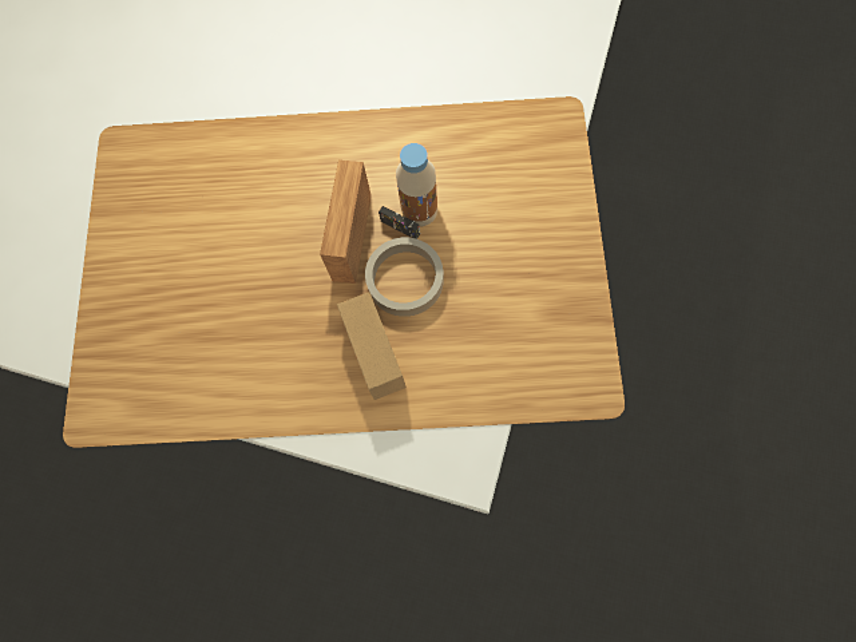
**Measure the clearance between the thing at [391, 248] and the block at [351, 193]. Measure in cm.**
1.4 cm

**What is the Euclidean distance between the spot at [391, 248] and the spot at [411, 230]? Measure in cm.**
3.3 cm

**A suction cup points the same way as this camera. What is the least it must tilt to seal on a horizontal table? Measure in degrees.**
19 deg

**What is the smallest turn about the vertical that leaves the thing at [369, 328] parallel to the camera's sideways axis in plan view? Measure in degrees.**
68 deg

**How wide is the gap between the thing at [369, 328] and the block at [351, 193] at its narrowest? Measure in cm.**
3.9 cm

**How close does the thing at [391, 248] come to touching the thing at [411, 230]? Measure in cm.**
0.9 cm

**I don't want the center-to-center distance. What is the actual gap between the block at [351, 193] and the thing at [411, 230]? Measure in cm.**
1.8 cm

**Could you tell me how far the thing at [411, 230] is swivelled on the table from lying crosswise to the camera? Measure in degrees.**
30 deg

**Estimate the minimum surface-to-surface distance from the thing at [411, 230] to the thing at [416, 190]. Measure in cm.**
0.5 cm

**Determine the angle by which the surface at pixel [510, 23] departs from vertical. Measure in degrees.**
90 deg

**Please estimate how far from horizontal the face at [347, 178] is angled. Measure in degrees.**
0 deg

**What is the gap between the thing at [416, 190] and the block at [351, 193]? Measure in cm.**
4.2 cm

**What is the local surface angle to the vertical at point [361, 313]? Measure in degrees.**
90 deg

